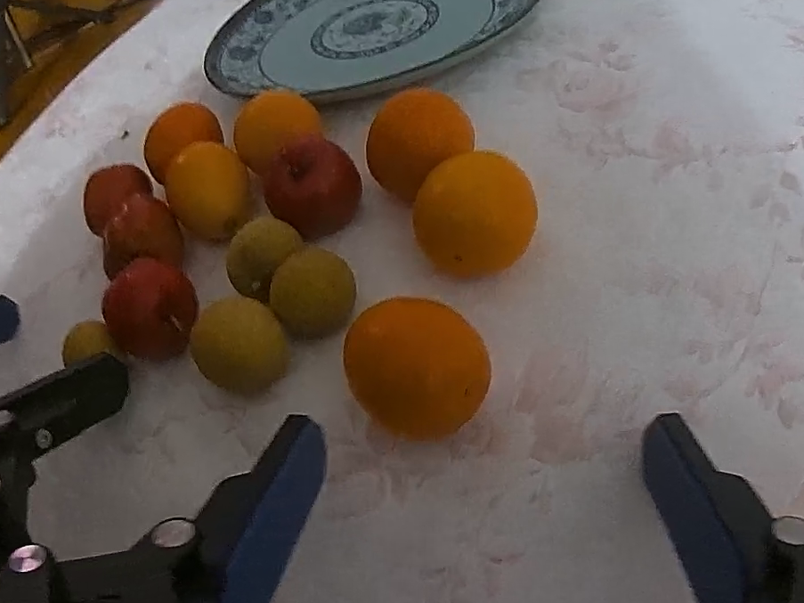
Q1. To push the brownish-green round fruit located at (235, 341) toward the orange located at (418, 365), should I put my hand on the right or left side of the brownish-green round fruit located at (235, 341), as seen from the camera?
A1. left

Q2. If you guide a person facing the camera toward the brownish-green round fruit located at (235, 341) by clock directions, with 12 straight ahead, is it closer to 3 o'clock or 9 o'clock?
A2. 3 o'clock

